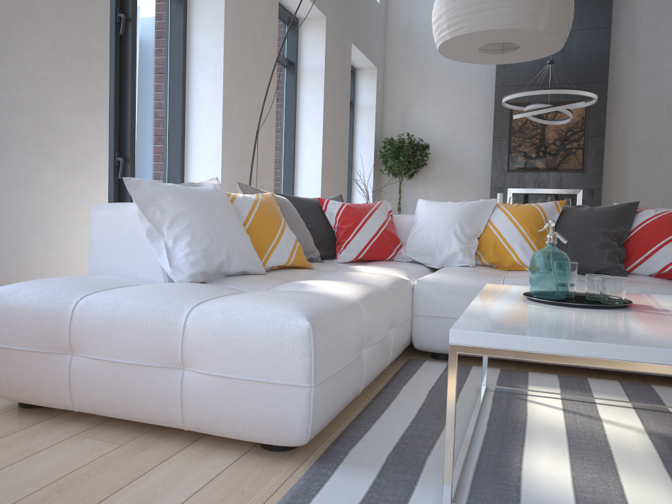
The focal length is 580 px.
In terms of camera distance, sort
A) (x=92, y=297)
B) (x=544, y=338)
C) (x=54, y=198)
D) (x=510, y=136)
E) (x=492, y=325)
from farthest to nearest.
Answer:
(x=510, y=136) → (x=54, y=198) → (x=92, y=297) → (x=492, y=325) → (x=544, y=338)

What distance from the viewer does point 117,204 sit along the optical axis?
2.39m

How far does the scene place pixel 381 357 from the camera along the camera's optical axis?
2278 mm

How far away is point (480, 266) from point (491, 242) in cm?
15

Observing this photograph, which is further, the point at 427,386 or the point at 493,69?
the point at 493,69

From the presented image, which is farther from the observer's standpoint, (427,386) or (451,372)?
(427,386)

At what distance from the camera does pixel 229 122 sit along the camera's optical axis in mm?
4729

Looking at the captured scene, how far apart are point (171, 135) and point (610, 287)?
3777 mm

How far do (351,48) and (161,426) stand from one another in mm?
6655

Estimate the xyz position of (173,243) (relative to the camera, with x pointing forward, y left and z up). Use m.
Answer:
(2.26, 0.63, 0.03)

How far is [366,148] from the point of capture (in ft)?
29.5

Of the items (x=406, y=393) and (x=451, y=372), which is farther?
(x=406, y=393)

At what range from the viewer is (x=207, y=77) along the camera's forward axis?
4648 mm

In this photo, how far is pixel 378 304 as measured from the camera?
7.30 feet

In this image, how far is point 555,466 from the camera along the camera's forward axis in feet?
5.37

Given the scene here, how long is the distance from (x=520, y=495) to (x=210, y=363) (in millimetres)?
897

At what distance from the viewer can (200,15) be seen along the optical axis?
4.64 metres

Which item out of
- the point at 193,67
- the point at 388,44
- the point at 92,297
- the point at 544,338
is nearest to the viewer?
the point at 544,338

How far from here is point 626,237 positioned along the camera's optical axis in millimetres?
3155

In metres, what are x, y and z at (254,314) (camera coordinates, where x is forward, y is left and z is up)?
(1.66, 0.23, -0.18)

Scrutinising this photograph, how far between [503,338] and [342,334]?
0.61m

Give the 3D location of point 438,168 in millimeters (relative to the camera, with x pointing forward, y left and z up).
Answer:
(9098, -1595, 1298)

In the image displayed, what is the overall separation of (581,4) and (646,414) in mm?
7508
